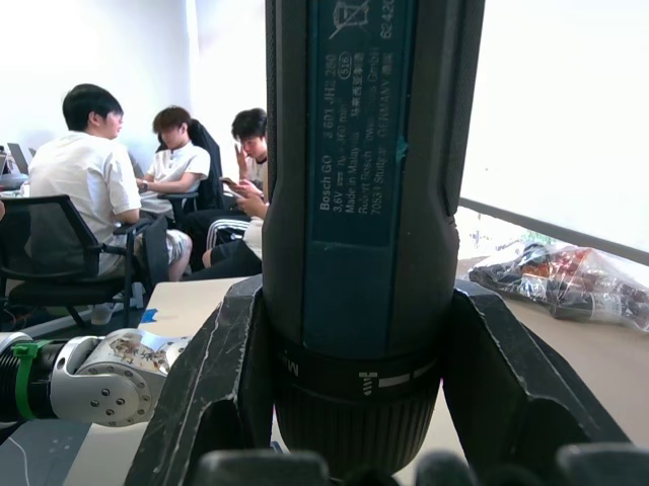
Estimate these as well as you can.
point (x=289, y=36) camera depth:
2.4 inches
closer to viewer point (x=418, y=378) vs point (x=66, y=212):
Point (x=418, y=378)
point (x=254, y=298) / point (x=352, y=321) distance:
0.8 inches
